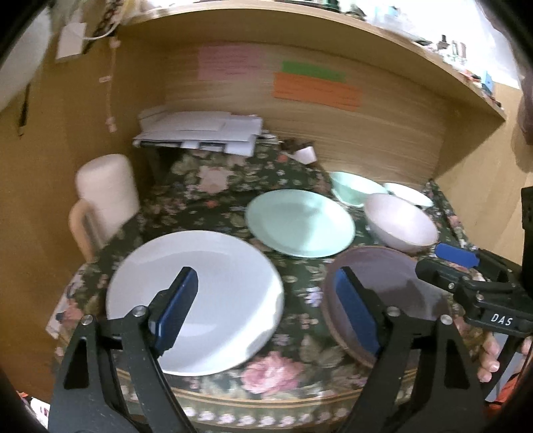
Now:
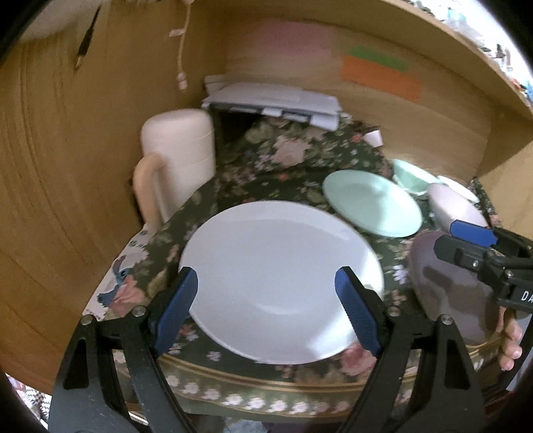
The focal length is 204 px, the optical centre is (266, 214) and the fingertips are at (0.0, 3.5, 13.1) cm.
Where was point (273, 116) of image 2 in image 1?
[191, 148]
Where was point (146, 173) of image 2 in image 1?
[77, 216]
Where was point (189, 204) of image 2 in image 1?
[113, 240]
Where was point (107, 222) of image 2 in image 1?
[58, 255]
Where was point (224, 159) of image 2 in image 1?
[155, 191]
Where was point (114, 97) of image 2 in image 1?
[52, 151]
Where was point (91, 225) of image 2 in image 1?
[46, 257]
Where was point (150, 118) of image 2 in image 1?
[83, 165]
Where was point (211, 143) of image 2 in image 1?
[132, 184]
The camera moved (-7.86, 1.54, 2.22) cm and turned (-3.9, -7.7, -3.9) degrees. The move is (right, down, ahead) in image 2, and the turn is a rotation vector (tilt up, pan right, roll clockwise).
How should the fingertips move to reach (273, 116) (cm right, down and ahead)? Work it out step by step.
In image 1: (191, 148)
Lens distortion: too large to triangulate
Estimated depth ≈ 29.3 cm
Right of the camera ≈ 1.1 cm
Down from the camera ≈ -15.3 cm
Offset = (right, down, depth) - fingertips = (1.1, -15.3, 29.3) - (0.0, 3.5, 13.1) = (1.1, -18.8, 16.2) cm
Between the fingers? no
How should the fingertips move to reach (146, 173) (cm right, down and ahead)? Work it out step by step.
In image 1: (77, 216)
Lens distortion: too large to triangulate
Estimated depth ≈ 15.2 cm
Right of the camera ≈ -10.3 cm
Down from the camera ≈ -3.6 cm
Offset = (right, down, depth) - fingertips = (-10.3, -3.6, 15.2) - (0.0, 3.5, 13.1) = (-10.3, -7.1, 2.1) cm
Between the fingers? no
